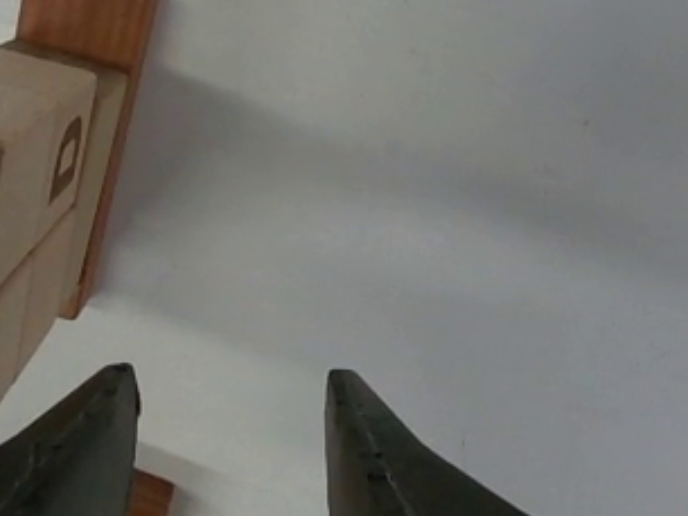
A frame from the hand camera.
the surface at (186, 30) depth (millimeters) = 222
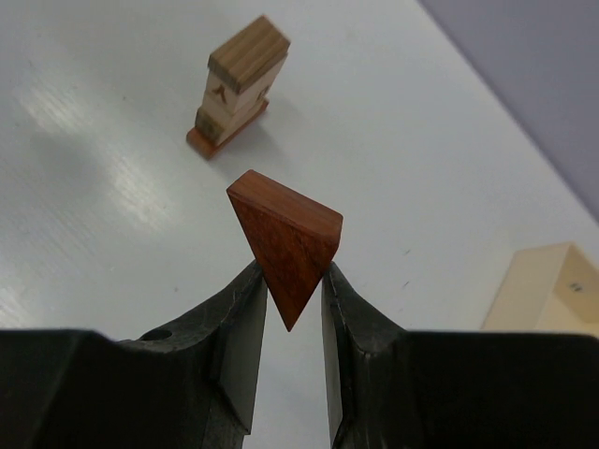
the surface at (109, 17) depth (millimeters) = 352
